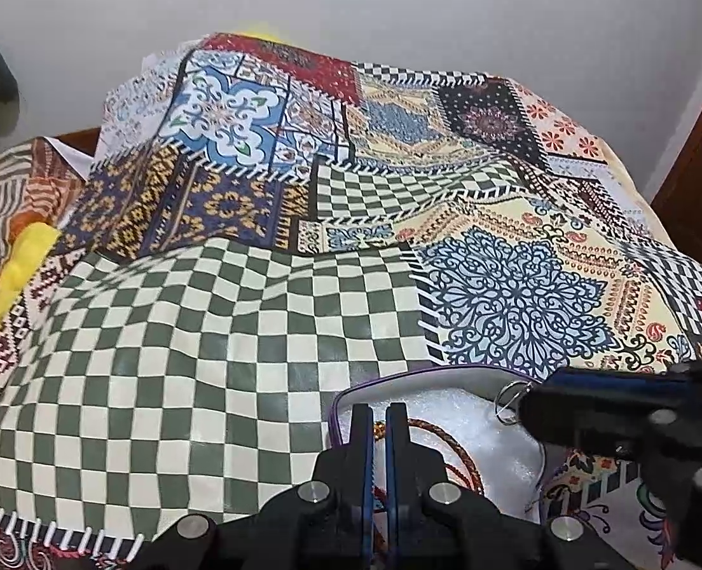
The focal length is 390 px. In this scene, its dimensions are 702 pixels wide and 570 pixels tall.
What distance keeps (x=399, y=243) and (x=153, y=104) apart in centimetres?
31.7

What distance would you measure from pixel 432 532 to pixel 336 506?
21 mm

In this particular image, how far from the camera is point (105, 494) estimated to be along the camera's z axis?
0.414 feet

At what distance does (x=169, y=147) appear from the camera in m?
0.302

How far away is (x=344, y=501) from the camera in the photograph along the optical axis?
0.075 metres

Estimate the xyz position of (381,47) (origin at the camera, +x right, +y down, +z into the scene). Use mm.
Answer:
(86, -797, 1131)

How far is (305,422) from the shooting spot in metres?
0.168

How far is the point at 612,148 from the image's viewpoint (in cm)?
152.2

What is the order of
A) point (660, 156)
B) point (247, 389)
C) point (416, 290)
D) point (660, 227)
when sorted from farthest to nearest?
1. point (660, 156)
2. point (660, 227)
3. point (416, 290)
4. point (247, 389)

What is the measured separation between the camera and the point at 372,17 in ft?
3.432

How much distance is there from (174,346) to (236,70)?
360mm

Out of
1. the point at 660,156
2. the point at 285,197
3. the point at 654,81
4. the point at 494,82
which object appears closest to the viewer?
the point at 285,197

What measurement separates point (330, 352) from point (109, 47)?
133.7cm

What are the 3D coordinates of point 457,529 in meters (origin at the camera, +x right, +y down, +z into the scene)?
(0.020, 0.048, 0.064)

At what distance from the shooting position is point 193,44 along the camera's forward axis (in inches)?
17.01

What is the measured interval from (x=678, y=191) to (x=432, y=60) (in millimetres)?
1476

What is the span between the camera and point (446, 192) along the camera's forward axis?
0.319 m

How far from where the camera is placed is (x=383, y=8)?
102.6cm

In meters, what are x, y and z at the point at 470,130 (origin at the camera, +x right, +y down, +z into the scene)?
(0.183, -0.247, 0.562)

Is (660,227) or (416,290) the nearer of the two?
(416,290)

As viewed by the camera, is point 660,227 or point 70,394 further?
point 660,227

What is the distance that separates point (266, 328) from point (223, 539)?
0.441 ft

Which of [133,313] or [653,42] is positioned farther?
[653,42]
